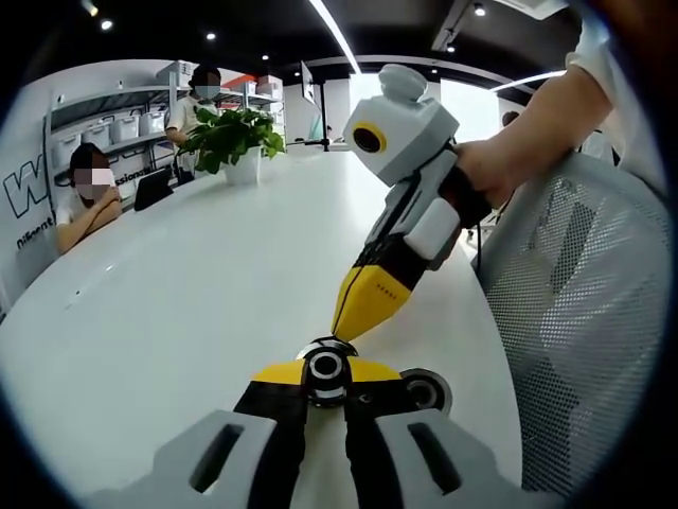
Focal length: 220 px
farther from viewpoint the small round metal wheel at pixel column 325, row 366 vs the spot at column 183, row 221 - The spot at column 183, row 221
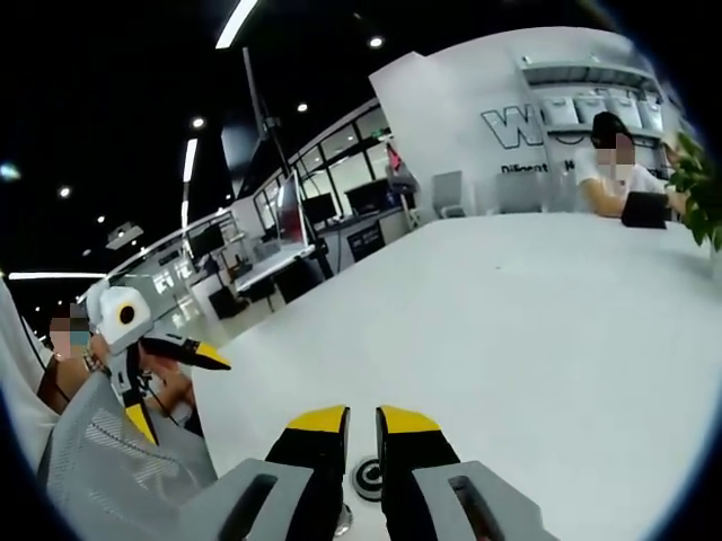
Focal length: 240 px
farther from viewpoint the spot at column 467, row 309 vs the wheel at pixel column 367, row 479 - The spot at column 467, row 309
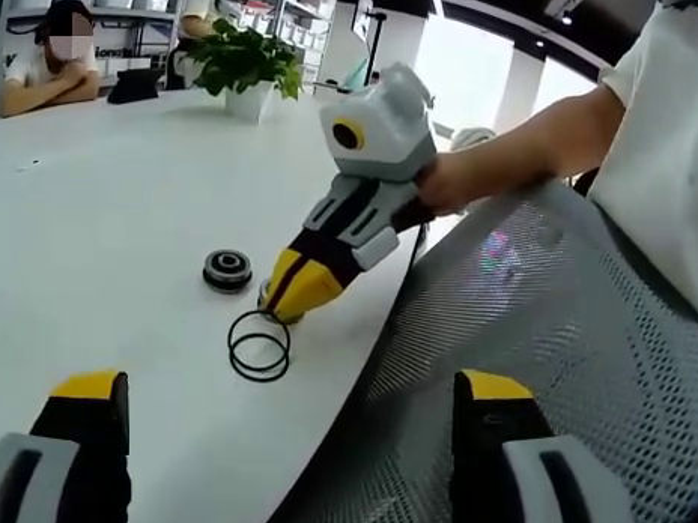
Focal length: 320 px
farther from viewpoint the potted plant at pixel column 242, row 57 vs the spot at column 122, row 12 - The spot at column 122, row 12
